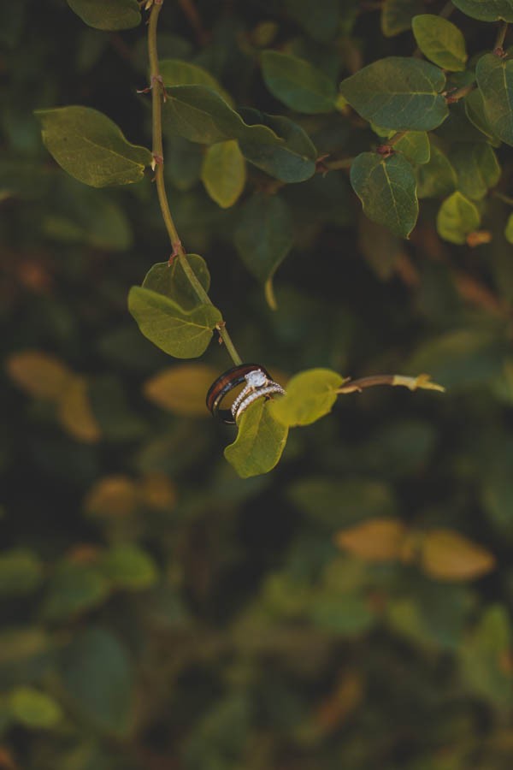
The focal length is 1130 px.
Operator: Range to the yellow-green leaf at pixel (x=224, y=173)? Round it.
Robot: 44 cm
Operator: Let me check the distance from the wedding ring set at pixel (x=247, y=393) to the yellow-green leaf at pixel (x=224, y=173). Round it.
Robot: 12 cm
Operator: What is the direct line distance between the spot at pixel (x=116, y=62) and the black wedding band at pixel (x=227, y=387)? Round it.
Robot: 22 cm
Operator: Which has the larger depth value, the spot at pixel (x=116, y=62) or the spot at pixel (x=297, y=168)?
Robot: the spot at pixel (x=116, y=62)
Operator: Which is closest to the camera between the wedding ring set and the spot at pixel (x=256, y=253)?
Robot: the wedding ring set
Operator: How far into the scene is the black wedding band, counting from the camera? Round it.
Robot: 36 cm
